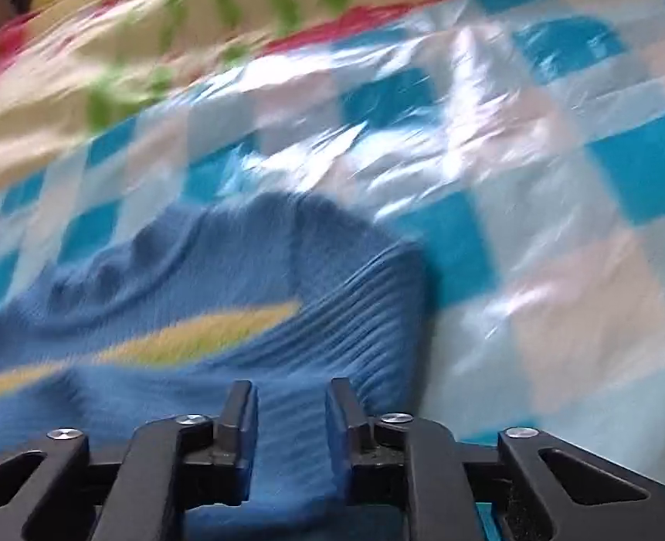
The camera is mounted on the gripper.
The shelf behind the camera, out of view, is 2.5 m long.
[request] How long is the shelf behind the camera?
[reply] 2.5 m
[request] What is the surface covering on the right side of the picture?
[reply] It is a shiny checked covering that looks like a plastic tablecloth.
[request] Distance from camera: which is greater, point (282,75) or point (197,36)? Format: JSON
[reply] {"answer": "point (197,36)"}
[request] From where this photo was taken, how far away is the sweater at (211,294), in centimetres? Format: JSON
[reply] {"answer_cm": 27.0}
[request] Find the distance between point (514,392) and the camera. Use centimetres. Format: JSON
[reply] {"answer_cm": 18.6}
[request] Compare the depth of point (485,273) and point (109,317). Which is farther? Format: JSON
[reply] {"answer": "point (109,317)"}
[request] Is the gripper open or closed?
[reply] The gripper is open, with a gap between its two fingers.
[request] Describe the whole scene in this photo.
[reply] A folded blue knitted garment with a yellow stripe lies on a shiny checked covering in teal, white and pale pink. A dark two-fingered gripper reaches in from the bottom edge. Behind, at the top left, is a cream fabric or covering with green and red markings.
